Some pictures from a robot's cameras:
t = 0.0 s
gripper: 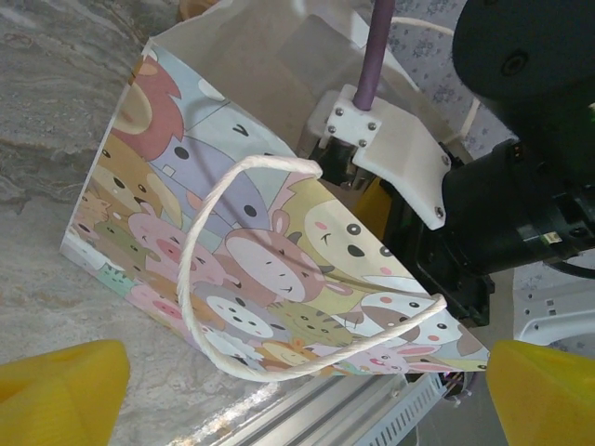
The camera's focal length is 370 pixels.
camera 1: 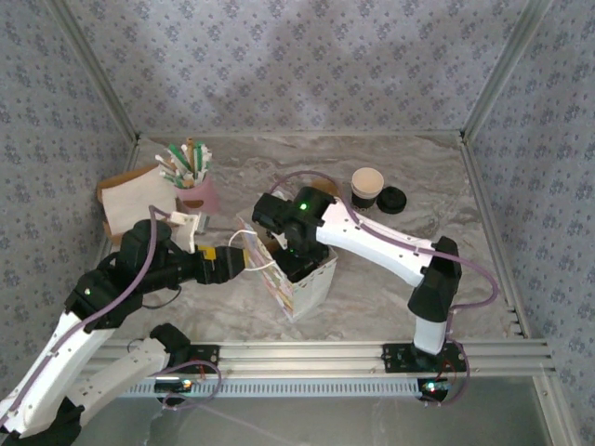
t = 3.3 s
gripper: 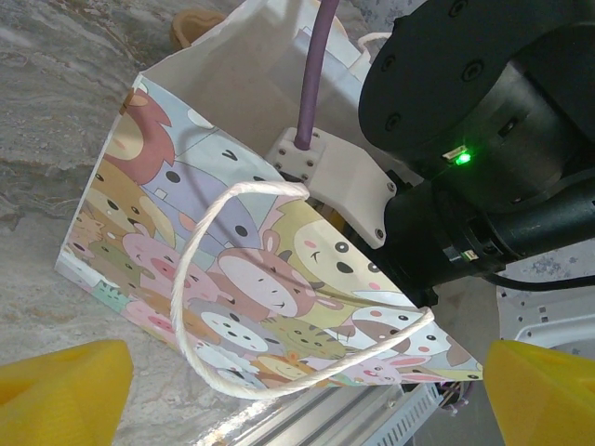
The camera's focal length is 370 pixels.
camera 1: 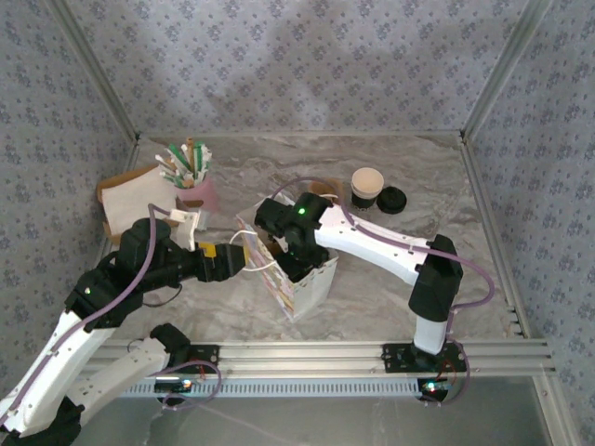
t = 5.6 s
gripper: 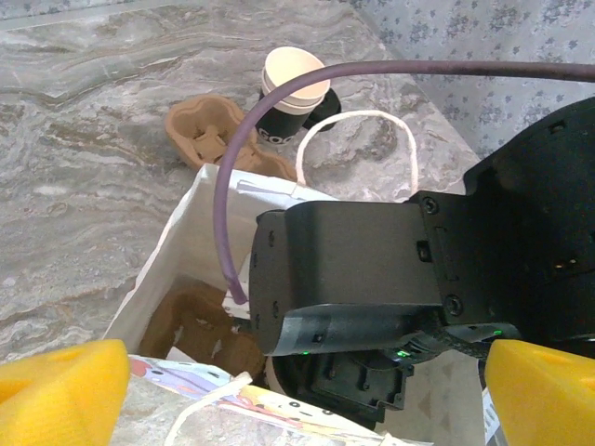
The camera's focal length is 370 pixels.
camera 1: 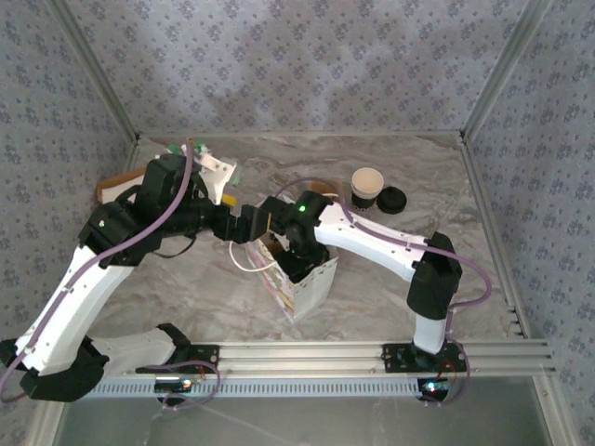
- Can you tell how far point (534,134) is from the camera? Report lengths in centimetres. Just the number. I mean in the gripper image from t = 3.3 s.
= 10.5
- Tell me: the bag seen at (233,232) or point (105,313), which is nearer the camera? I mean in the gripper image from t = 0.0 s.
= bag seen at (233,232)
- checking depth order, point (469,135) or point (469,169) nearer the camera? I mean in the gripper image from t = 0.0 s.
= point (469,169)
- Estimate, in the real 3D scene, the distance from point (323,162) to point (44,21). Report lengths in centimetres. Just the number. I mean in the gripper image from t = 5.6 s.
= 46.1
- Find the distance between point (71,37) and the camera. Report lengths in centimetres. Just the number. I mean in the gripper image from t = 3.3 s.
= 39.1
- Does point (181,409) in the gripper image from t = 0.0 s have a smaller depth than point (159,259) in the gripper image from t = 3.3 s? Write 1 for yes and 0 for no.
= 0
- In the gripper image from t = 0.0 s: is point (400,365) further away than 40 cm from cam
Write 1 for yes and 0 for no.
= 0
